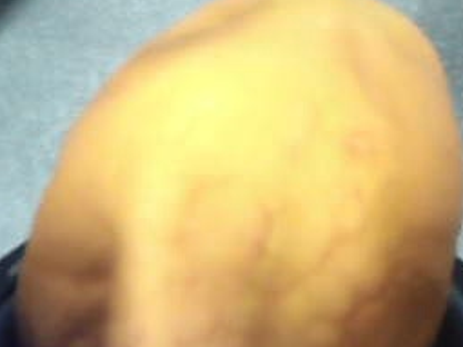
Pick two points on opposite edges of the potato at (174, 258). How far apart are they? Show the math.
True span: about 5.2 cm
Opposite edges: (24, 258), (454, 258)
Span in the image = 454 - 24 = 430 px
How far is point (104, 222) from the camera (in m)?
0.090
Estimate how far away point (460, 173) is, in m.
0.109
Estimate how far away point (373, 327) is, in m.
0.088
